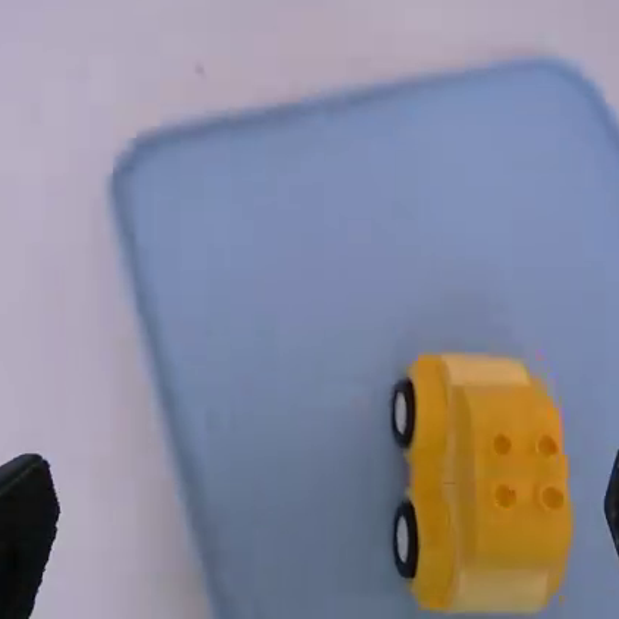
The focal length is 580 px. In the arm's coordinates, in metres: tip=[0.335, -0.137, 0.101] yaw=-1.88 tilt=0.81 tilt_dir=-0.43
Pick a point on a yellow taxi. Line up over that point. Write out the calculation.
Yellow taxi: pixel (493, 500)
Spot straight below the gripper: (286, 484)
Gap right in the image ≈ 0.059 m
Gap up in the image ≈ -0.005 m
Image right, in the arm's axes = (cos(yaw), sin(yaw)) = (cos(-1.88), sin(-1.88)) = (-0.304, -0.953)
Image up, in the arm's axes = (-sin(yaw), cos(yaw)) = (0.953, -0.304)
Move = gap right * image right + gap up * image up = 0.059 * (-0.304, -0.953) + (-0.005) * (0.953, -0.304) = (-0.023, -0.055) m
Goal = tip + move = (0.335, -0.137) + (-0.023, -0.055) = (0.312, -0.192) m
Distance to move = sqrt((-0.023)^2 + (-0.055)^2) = 0.060 m
Lined up already (within 0.02 m)? 0.060 >= 0.02, so no
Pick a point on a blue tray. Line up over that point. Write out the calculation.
Blue tray: pixel (295, 282)
Spot straight below the gripper: (286, 484)
Gap right in the image ≈ 0.003 m
Gap up in the image ≈ 0.084 m
Image right, in the arm's axes = (cos(yaw), sin(yaw)) = (cos(-1.88), sin(-1.88)) = (-0.304, -0.953)
Image up, in the arm's axes = (-sin(yaw), cos(yaw)) = (0.953, -0.304)
Move = gap right * image right + gap up * image up = 0.003 * (-0.304, -0.953) + 0.084 * (0.953, -0.304) = (0.079, -0.028) m
Goal = tip + move = (0.335, -0.137) + (0.079, -0.028) = (0.414, -0.165) m
Distance to move = sqrt(0.079^2 + (-0.028)^2) = 0.084 m
Lined up already (within 0.02 m)? 0.084 >= 0.02, so no
